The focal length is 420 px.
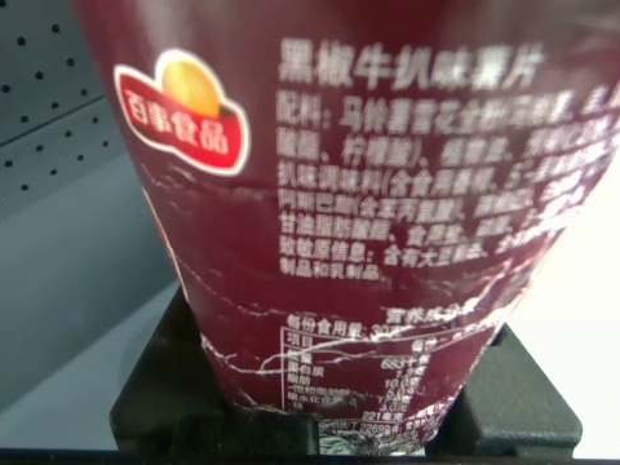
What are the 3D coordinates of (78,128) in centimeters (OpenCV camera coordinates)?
(-17.4, -7.8, 30.5)

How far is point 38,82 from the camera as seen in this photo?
27.3cm

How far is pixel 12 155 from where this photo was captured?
0.277 m

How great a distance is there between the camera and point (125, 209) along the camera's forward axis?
316 mm

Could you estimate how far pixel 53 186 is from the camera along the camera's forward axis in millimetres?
304

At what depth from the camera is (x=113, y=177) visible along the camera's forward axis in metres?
0.333

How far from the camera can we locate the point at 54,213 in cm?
30.1

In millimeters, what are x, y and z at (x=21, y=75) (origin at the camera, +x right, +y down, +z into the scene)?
(-189, -103, 264)

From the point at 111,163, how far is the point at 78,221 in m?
0.061

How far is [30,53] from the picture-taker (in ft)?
0.863

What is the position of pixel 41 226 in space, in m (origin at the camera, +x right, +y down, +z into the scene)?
(-0.194, -0.004, 0.293)

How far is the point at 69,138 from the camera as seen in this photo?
301mm

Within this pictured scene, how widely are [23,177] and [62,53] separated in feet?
0.299

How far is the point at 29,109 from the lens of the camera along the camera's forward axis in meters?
0.275

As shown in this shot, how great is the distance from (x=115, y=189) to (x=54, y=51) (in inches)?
4.10
